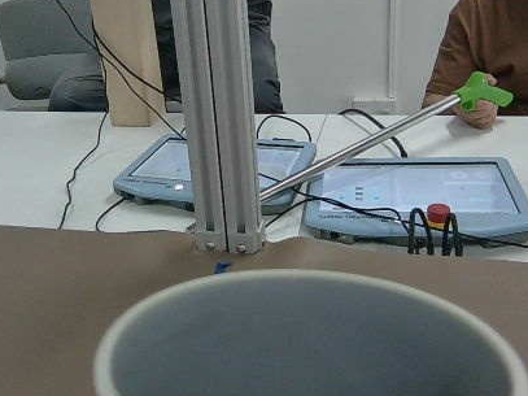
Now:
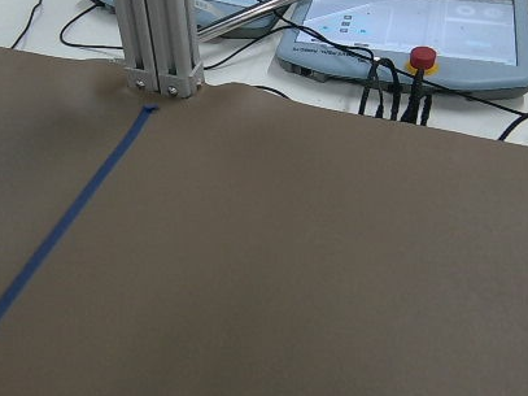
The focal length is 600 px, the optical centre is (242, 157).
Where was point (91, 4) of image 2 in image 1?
[119, 198]
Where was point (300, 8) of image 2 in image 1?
[313, 184]
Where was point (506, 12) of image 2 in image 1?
[494, 173]
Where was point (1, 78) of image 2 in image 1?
[75, 254]
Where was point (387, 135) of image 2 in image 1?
[442, 267]
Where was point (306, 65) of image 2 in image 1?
[335, 229]
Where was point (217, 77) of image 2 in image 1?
hidden
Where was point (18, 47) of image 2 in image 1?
hidden
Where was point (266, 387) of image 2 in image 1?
out of view
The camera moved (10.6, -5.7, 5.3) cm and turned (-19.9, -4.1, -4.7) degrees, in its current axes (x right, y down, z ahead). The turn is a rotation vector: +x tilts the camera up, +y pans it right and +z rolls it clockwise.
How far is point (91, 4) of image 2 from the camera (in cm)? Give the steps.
Same point in image 1: (119, 198)
Lens distortion: small
Corrected for the turn = (119, 198) rotated by (19.9, 4.1, 4.7) degrees = (165, -23)
Shift in x = 165 - 91 = 74 px
Pixels from centre = 165 - 242 = -77 px
Depth = (focal length * move right - pixels from centre * move ahead) / shift = (600 * 10.6 - (-77) * 5.3) / 74 = (6360 - (-408.1)) / 74 = 6768.1 / 74 = 91.5 cm
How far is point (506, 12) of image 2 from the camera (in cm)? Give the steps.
Same point in image 1: (494, 173)
Lens distortion: small
Corrected for the turn = (494, 173) rotated by (19.9, 4.1, 4.7) degrees = (567, -20)
Shift in x = 567 - 506 = 61 px
Pixels from centre = 567 - 242 = 325 px
Depth = (focal length * move right - pixels from centre * move ahead) / shift = (600 * 10.6 - 325 * 5.3) / 61 = (6360 - 1722.5) / 61 = 4637.5 / 61 = 76.0 cm
